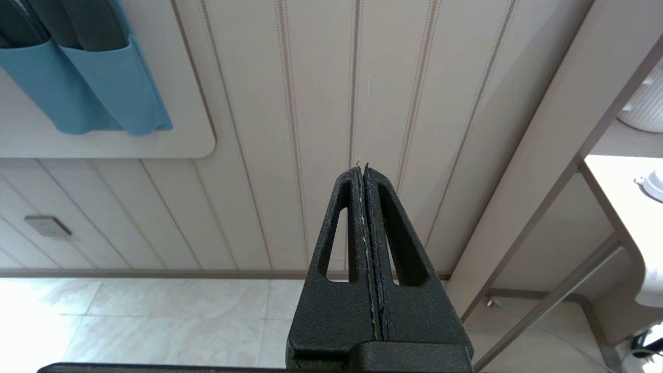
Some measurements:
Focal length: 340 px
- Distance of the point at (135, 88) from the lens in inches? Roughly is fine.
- 24 in.
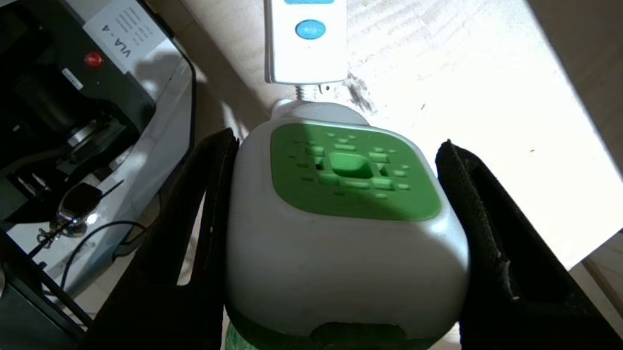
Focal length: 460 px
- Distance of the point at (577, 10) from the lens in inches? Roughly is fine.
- 14 in.
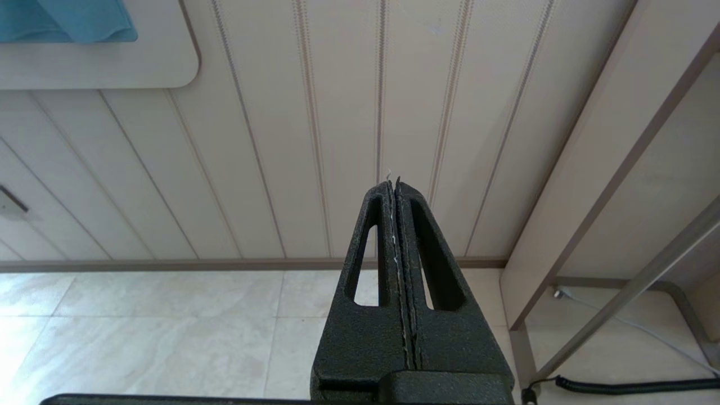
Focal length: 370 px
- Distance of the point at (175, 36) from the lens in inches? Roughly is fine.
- 22 in.
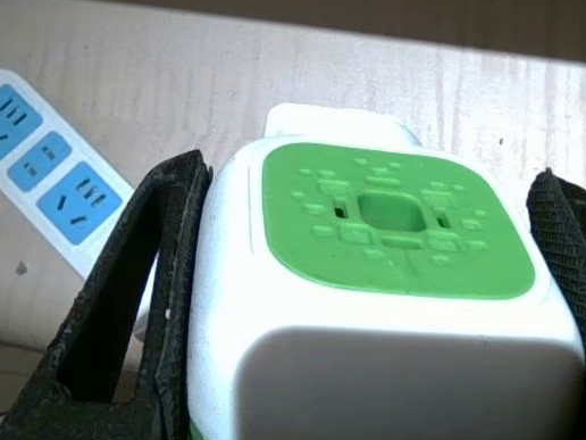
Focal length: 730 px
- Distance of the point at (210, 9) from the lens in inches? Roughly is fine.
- 18 in.
